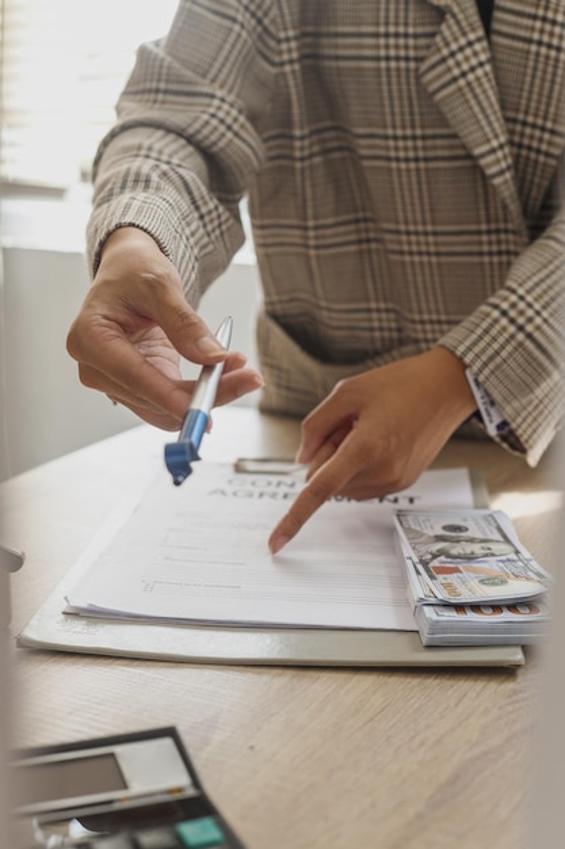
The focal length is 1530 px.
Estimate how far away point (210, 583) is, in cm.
78.7
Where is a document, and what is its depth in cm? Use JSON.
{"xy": [236, 559], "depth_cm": 82.3}
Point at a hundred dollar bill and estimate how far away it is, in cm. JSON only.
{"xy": [466, 558], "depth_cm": 80.0}
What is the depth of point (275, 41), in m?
1.09
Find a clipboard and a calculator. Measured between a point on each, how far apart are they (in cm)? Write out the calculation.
Clipboard: at (248, 638), depth ≈ 72.9 cm
Calculator: at (115, 795), depth ≈ 53.9 cm
Gap across the image ≈ 5.1 cm
Depth gap = 72.9 - 53.9 = 19.0 cm
Straight-line distance = √(gap across the image² + depth gap²) = √(5.1² + 19.0²) = 19.7 cm
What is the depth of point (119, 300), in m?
0.76
